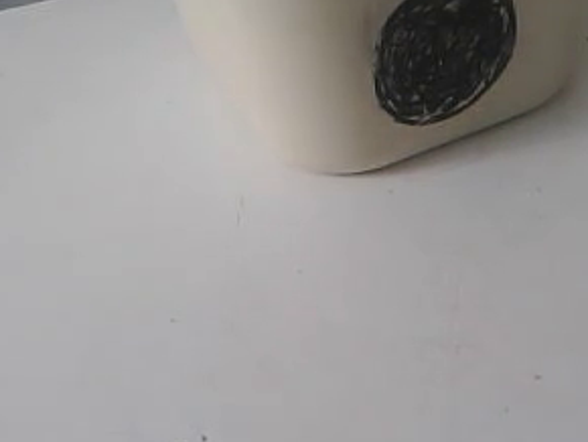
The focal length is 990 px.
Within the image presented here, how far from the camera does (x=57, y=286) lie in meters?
0.446

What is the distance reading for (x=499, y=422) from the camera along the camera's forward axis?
12.90 inches

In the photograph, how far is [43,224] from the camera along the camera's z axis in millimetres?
492

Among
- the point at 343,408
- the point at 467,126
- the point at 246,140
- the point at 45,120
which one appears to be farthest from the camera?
the point at 45,120

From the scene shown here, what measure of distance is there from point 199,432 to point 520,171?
0.633 ft

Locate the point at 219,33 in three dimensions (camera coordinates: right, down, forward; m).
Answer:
(-0.033, -0.085, 0.463)

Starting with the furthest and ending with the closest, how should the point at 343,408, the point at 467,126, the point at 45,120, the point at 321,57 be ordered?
the point at 45,120, the point at 467,126, the point at 321,57, the point at 343,408

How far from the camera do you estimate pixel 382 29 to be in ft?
1.368

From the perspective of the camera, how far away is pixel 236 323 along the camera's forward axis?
0.400 meters

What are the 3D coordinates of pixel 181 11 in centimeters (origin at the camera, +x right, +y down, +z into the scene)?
(-5.9, -11.1, 54.3)

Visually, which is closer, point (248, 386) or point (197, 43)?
point (248, 386)

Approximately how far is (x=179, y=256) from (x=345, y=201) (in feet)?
0.259

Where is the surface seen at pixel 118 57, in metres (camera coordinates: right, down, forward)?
(-0.108, -0.100, 0.631)

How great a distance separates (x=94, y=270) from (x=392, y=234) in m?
0.134

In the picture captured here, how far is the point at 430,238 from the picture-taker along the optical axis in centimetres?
42.1

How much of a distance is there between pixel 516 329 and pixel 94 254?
199 millimetres

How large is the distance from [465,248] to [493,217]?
0.023 m

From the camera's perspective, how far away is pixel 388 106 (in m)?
0.442

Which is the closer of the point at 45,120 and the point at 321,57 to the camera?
the point at 321,57

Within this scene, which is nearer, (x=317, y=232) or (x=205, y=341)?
(x=205, y=341)

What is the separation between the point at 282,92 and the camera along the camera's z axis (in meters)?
0.441

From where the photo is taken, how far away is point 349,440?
33.5 centimetres

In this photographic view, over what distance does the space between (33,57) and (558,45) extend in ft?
1.133
